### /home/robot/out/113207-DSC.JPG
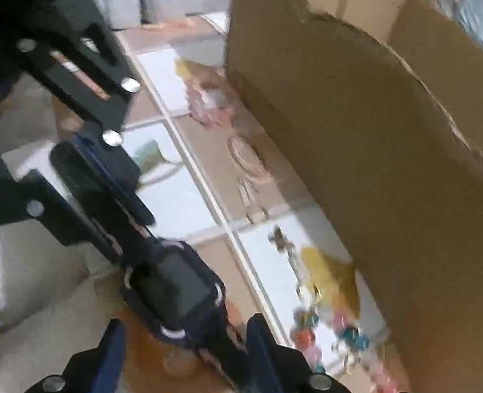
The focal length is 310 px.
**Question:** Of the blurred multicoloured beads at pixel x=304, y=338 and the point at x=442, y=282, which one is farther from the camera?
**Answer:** The blurred multicoloured beads at pixel x=304, y=338.

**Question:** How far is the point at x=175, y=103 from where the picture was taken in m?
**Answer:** Roughly 0.243m.

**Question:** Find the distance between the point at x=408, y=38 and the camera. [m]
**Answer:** Roughly 0.288m.

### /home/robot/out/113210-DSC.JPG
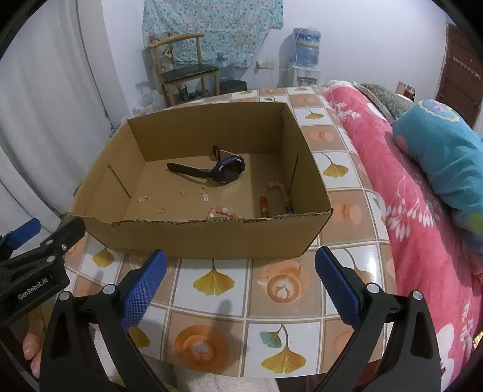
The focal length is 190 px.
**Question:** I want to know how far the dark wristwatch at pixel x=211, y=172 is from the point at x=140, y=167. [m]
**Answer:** Roughly 0.170m.

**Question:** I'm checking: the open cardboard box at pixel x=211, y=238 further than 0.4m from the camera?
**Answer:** No.

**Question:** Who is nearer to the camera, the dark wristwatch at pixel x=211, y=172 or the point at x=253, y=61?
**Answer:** The dark wristwatch at pixel x=211, y=172.

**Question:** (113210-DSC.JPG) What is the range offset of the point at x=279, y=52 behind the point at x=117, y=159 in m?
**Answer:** Roughly 1.083m.

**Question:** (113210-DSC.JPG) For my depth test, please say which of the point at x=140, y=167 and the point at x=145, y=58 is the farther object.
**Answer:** The point at x=145, y=58.

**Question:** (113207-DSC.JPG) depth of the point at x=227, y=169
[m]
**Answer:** Roughly 0.215m.

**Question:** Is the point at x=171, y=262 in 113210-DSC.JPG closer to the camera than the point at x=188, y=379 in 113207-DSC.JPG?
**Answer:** No.

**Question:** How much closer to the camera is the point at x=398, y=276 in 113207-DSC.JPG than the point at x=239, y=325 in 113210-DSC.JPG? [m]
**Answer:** 0.024m.

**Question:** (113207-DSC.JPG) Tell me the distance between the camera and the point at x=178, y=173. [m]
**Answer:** Roughly 0.206m.

